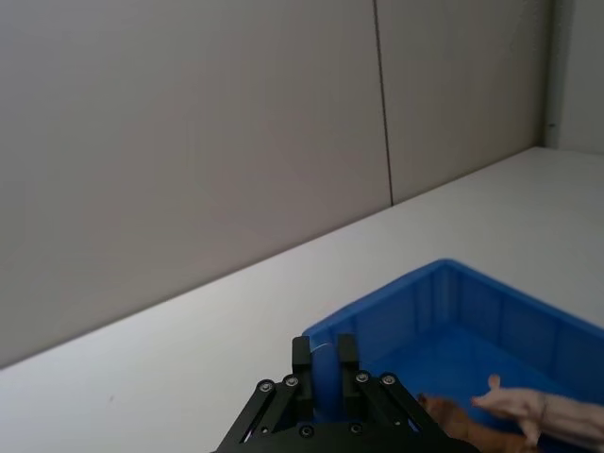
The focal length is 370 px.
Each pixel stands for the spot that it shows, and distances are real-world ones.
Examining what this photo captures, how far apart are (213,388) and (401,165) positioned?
48.2cm

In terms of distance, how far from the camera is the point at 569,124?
2.427 ft

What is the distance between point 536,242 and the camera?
0.497 metres

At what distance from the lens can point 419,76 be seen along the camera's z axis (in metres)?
0.627

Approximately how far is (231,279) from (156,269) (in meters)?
0.104

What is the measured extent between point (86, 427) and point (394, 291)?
310 millimetres

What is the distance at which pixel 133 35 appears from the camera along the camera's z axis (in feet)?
1.357

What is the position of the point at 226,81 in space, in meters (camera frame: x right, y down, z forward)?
(-0.100, -0.179, 0.477)

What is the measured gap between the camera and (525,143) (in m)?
0.819

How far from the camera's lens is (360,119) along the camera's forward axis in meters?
0.595

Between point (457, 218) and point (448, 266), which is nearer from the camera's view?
point (448, 266)

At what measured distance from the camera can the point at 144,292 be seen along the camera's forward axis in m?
0.505

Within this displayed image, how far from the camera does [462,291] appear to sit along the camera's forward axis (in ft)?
1.171

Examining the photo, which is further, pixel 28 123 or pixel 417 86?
pixel 417 86

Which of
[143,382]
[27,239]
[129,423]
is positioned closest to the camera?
[129,423]

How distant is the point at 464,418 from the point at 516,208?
0.434 m

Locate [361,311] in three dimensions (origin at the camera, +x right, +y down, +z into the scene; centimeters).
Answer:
(5.0, 7.8, 31.9)

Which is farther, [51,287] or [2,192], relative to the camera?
[51,287]

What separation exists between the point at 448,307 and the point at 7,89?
498mm

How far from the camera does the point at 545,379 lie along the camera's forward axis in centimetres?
30.1

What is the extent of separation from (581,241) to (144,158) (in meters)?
0.569

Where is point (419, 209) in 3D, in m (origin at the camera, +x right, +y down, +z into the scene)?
(0.202, -0.021, 0.649)

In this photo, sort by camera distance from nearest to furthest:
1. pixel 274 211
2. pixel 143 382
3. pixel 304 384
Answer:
pixel 304 384, pixel 143 382, pixel 274 211
